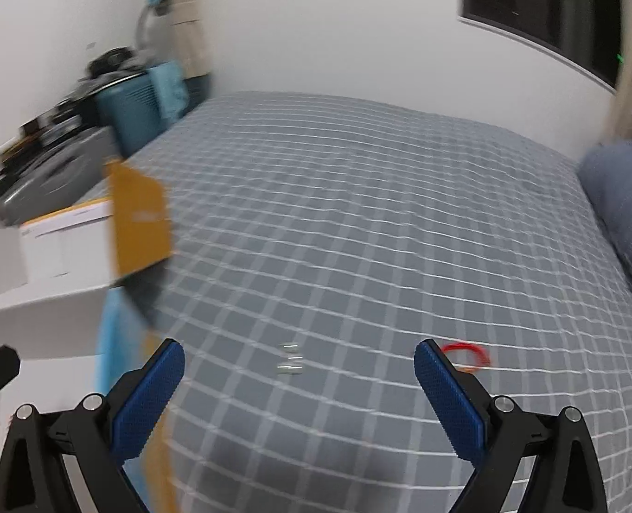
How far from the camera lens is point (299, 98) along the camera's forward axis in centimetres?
91.9

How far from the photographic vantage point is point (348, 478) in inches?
7.90

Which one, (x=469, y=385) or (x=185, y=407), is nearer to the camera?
(x=469, y=385)

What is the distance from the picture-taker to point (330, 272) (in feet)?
1.314

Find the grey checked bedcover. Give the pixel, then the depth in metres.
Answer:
(365, 217), 0.506 metres

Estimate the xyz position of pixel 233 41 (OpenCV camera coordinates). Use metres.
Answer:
(-0.313, -0.857, 0.864)

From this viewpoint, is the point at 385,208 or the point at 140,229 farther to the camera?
the point at 385,208

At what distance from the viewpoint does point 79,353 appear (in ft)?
0.833

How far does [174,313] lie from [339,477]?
27.4 cm

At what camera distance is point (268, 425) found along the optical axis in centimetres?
23.8

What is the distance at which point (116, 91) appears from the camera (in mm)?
628

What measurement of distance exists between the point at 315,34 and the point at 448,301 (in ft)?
3.203

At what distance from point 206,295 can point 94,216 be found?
0.861 ft

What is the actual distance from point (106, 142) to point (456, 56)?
1.184 m

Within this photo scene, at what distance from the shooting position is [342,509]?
7.05 inches

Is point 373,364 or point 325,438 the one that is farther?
point 373,364

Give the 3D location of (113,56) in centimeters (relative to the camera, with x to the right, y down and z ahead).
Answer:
(-68.9, -71.0, 61.5)

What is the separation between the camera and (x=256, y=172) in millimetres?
631
